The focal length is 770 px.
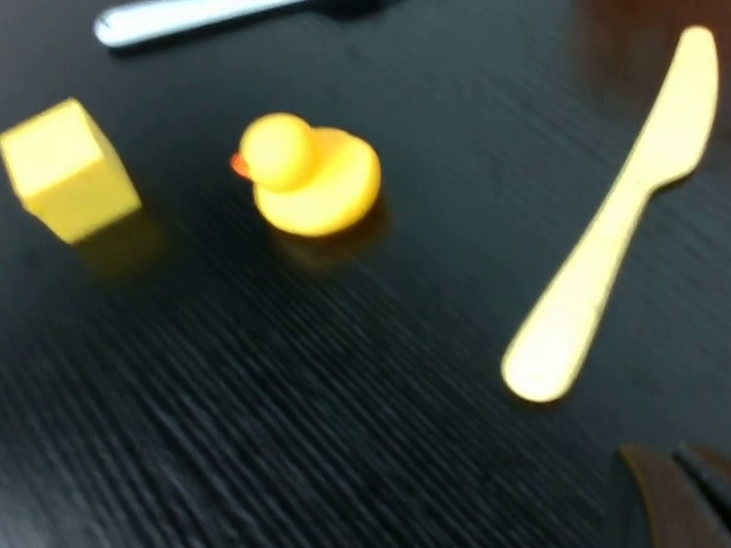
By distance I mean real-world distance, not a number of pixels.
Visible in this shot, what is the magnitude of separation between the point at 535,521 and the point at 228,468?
0.10 meters

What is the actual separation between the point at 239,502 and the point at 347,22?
0.21 metres

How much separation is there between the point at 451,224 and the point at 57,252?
16.1cm

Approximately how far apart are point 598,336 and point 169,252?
0.548 ft

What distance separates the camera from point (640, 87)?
31.3cm

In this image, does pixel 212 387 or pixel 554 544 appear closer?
pixel 554 544

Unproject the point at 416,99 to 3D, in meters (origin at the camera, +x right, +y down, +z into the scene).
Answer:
(0.021, -0.073, 0.326)

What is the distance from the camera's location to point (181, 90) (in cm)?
34.7

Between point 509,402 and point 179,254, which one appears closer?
point 509,402

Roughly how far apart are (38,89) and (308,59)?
0.418 ft

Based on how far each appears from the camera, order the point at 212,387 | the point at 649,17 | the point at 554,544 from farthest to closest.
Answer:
the point at 649,17 > the point at 212,387 > the point at 554,544

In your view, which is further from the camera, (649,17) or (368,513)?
(649,17)

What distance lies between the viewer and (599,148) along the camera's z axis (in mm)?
302

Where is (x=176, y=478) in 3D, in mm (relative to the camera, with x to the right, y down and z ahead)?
(-66, 71, 266)

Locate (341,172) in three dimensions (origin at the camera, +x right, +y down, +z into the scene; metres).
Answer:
(-0.009, -0.039, 0.296)

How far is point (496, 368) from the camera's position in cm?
26.8

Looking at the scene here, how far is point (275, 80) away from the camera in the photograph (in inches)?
13.48

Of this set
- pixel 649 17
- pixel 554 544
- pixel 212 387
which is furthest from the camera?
pixel 649 17

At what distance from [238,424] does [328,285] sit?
0.06 metres

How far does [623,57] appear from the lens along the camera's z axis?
32.1 centimetres

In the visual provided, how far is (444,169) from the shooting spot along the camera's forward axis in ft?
1.01

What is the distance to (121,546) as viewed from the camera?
25.8 cm

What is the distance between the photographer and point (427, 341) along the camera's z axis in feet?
0.91
